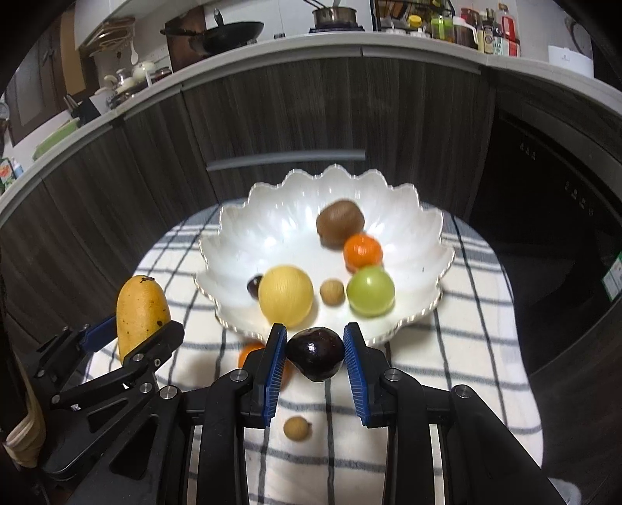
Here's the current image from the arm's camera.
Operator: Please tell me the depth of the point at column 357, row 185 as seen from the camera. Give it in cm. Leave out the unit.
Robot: 34.1
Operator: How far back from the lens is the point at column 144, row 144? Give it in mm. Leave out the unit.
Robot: 714
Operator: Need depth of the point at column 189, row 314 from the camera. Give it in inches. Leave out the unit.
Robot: 11.0
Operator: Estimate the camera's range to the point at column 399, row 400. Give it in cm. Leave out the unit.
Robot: 6.1
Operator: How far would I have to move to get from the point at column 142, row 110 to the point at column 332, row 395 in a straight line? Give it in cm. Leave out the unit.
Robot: 107.3
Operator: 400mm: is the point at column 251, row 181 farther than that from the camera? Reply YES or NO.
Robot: YES
